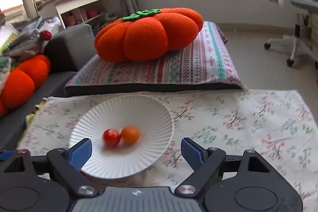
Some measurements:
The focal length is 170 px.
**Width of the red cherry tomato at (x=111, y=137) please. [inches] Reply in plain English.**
Probably around 1.4 in.

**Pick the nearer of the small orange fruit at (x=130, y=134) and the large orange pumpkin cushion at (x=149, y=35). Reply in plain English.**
The small orange fruit, by the look of it.

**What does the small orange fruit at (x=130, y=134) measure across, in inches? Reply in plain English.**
I'd put it at 1.5 in.

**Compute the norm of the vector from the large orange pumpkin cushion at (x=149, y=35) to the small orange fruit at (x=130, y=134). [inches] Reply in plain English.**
About 9.7 in apart.

